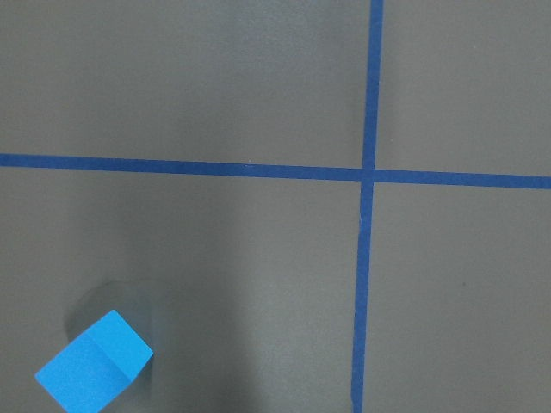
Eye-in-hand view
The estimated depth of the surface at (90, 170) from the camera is 32 cm.
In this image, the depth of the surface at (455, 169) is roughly 32 cm.
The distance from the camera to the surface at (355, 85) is 31 cm.
